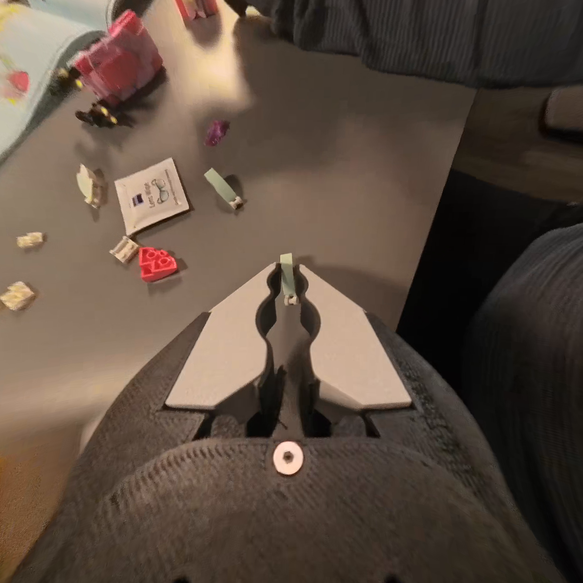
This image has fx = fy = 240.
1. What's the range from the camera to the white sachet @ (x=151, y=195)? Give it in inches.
Roughly 7 in from the viewpoint.
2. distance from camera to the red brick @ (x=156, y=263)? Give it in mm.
169 mm.
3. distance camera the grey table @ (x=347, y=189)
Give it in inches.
Maybe 7 in.
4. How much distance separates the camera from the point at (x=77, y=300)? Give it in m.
Roughly 0.17 m.
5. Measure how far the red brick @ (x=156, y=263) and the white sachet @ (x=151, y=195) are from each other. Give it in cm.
That's roughly 6 cm.
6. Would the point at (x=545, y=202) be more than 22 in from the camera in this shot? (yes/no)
no
